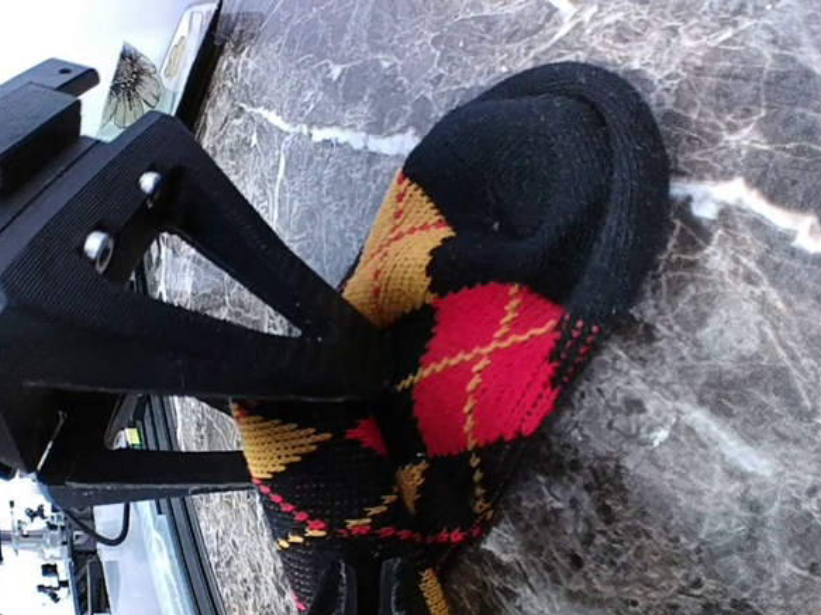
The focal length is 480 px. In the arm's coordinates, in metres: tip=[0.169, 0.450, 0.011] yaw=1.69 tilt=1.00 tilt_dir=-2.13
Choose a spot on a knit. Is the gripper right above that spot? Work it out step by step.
Knit: at (518, 232)
Going straight down, the gripper lands at: (418, 567)
Offset right in the image: about 0.033 m
Offset up in the image: about 0.069 m
Image right, in the arm's axes = (cos(yaw), sin(yaw)) = (cos(1.69), sin(1.69)) = (-0.119, 0.993)
Image up, in the arm's axes = (-sin(yaw), cos(yaw)) = (-0.993, -0.119)
Move = offset right * image right + offset up * image up = 0.033 * (-0.119, 0.993) + 0.069 * (-0.993, -0.119) = (-0.072, 0.025) m
Target = tip + move = (0.169, 0.450) + (-0.072, 0.025) = (0.097, 0.475) m
Length of the move = sqrt((-0.072)^2 + 0.025^2) = 0.076 m
Lined up (within 0.02 m)? 0.076 >= 0.02, so no
